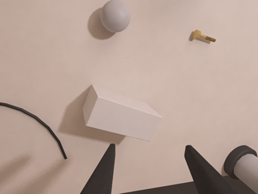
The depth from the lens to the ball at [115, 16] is 21.4 cm.
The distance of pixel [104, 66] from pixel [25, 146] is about 17.4 cm.
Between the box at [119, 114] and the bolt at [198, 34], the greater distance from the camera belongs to the bolt.
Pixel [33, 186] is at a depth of 29.4 cm.
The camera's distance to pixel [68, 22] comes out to 23.5 cm.
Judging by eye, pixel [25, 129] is 26.1 cm from the camera.
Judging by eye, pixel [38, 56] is 23.7 cm from the camera.
